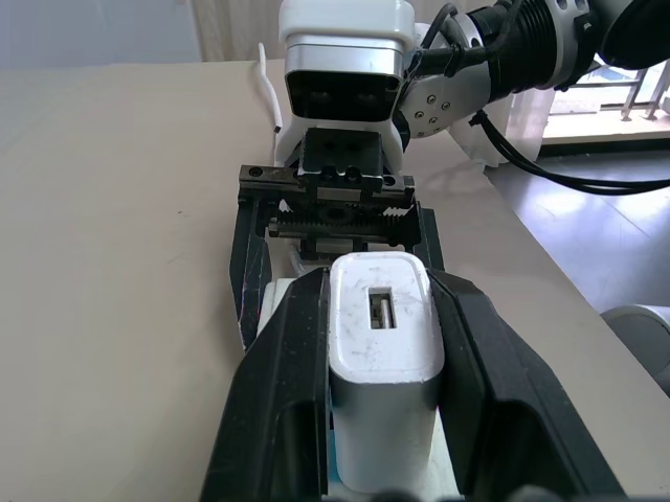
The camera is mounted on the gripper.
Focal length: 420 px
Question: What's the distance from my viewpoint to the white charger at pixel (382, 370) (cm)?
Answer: 7 centimetres.

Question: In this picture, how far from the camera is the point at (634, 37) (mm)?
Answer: 223 millimetres.

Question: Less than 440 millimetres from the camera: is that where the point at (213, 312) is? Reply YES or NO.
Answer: YES.

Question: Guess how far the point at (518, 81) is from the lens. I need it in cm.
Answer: 25 centimetres.

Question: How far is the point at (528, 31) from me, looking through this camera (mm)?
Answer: 235 millimetres.

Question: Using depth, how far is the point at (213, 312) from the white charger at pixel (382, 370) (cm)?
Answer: 14 centimetres.

